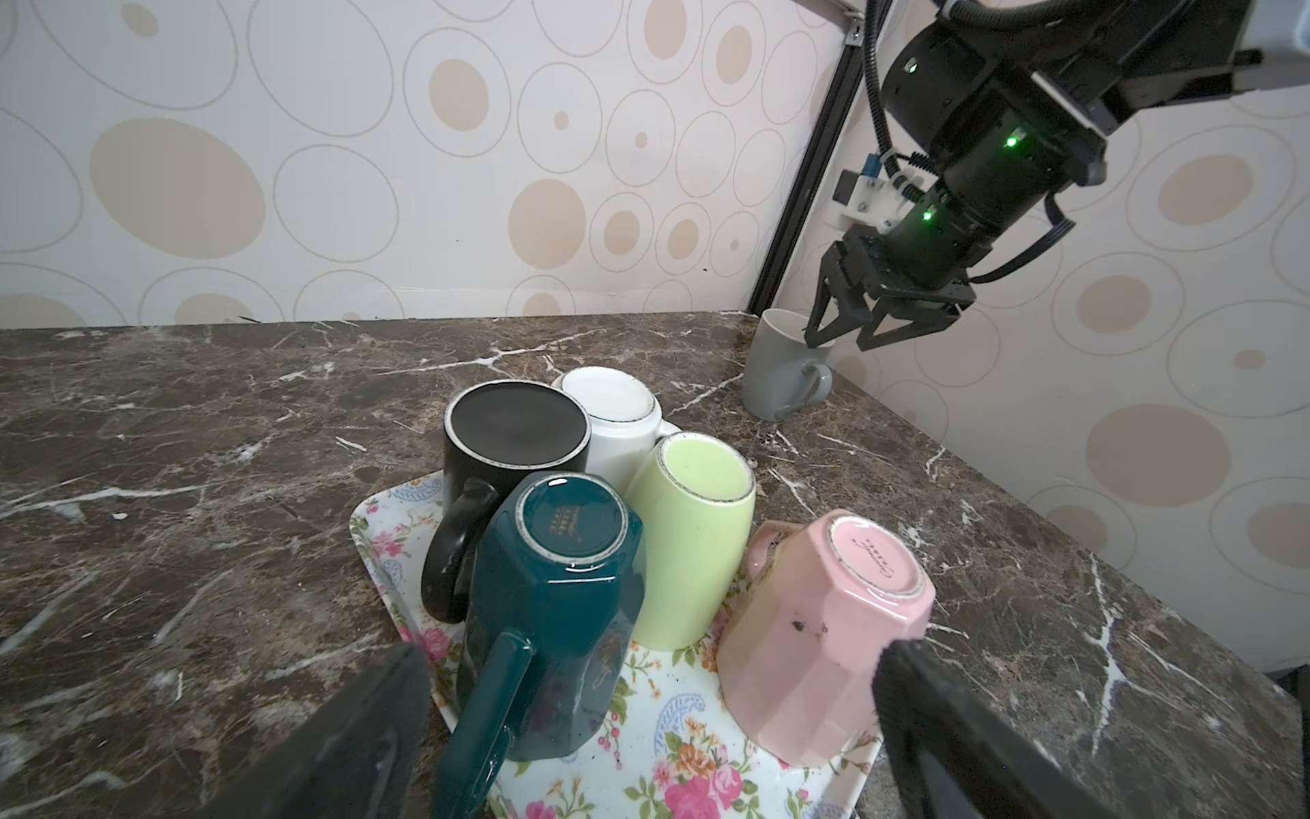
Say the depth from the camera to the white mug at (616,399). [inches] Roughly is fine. 13
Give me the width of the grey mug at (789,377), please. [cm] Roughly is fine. 9
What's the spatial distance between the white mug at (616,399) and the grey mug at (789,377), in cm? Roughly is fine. 24
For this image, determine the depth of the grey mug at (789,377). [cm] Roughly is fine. 49
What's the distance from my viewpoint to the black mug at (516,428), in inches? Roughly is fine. 10
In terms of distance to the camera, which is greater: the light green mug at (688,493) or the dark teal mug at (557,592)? light green mug
